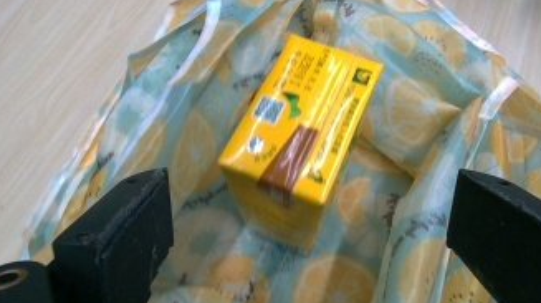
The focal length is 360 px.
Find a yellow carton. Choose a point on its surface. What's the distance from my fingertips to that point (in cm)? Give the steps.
Where the fingertips would meet: pixel (310, 189), depth ≈ 11.4 cm
Yellow carton: pixel (285, 153), depth ≈ 12.5 cm
Forward = object depth - fingertip depth = 12.5 - 11.4 = 1.1 cm
Right of the fingertips ≈ -0.8 cm
Down from the fingertips ≈ -1.2 cm
Straight-line distance = sqrt(forward^2 + right^2 + down^2) = sqrt(1.1^2 + (-0.8)^2 + (-1.2)^2) = 1.8 cm
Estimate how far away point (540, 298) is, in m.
0.069
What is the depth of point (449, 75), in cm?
20.1
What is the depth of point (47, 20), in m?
0.303
